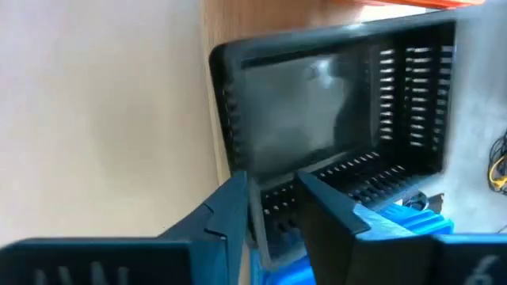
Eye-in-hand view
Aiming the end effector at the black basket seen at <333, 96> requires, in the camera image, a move up.
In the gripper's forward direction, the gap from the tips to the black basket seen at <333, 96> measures fifteen centimetres.
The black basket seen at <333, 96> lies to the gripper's right.
